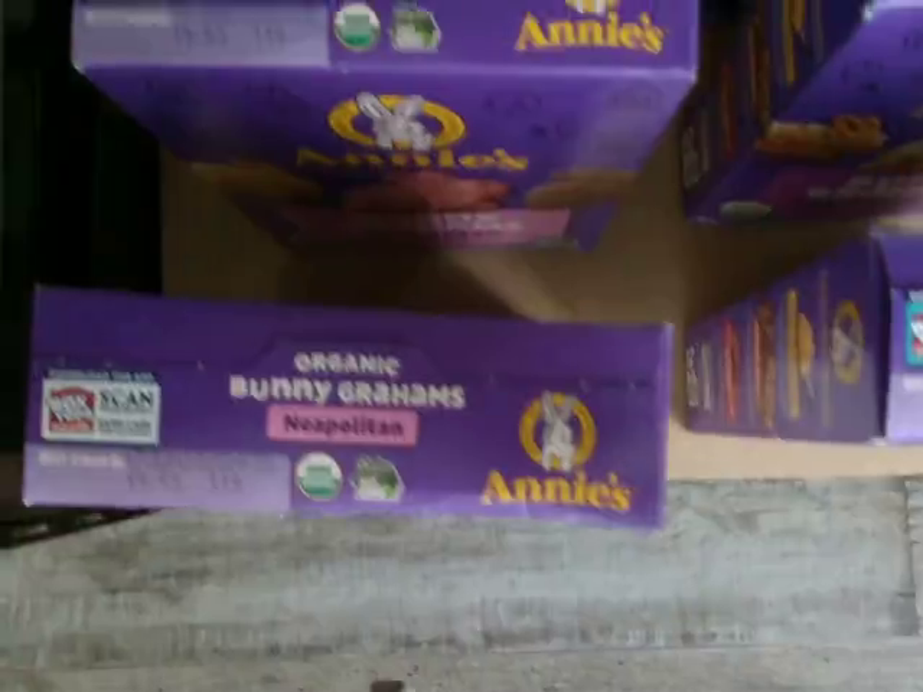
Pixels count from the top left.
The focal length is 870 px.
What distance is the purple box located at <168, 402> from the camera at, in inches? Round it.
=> 7 in
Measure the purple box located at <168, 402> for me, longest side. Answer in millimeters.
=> 133 mm
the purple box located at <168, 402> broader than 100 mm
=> no
